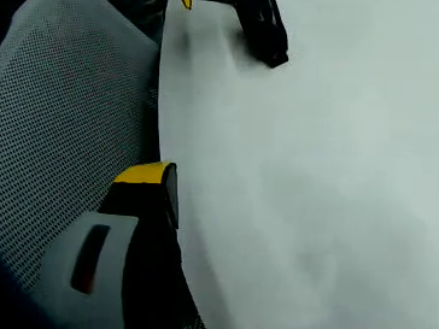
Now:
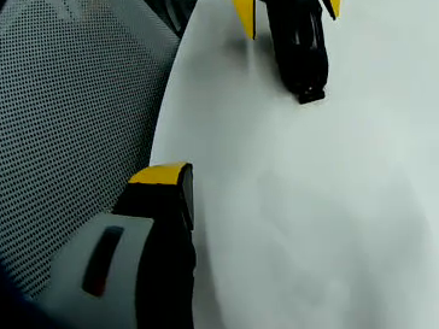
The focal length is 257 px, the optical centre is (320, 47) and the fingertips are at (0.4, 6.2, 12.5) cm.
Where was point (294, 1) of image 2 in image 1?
out of view
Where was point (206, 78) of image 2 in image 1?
[191, 68]
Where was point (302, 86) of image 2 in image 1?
[269, 53]
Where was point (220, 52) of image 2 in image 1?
[197, 46]
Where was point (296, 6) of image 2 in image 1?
out of view
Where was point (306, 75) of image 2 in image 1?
[271, 45]
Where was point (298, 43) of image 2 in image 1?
[262, 20]
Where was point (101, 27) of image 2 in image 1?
[92, 44]
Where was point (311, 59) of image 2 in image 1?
[273, 33]
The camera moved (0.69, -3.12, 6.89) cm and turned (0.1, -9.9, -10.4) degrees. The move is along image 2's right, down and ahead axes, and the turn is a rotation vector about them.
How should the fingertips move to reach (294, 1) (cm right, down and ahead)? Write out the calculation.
Match in image 1: out of view, so can't triangulate
Depth ≈ 20.4 cm
Right of the camera = (x - centre x) · depth / focal length = (294 - 320) · 20.4 / 257 = -2.1 cm
Down from the camera = (y - centre y) · depth / focal length = (1 - 47) · 20.4 / 257 = -3.7 cm
Offset = (right, down, depth) - fingertips = (-2.1, -3.7, 20.4) - (0.4, 6.2, 12.5) = (-2.5, -9.9, 7.9) cm
Would the fingertips close on that exact spot? no
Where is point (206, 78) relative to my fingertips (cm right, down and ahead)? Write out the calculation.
Match in image 1: (191, 68)
Lens distortion: too large to triangulate
Depth ≈ 25.9 cm
Right of the camera ≈ -12.4 cm
Down from the camera ≈ 3.4 cm
Offset = (right, down, depth) - fingertips = (-12.4, 3.4, 25.9) - (0.4, 6.2, 12.5) = (-12.8, -2.8, 13.4) cm
Would the fingertips close on that exact spot? no
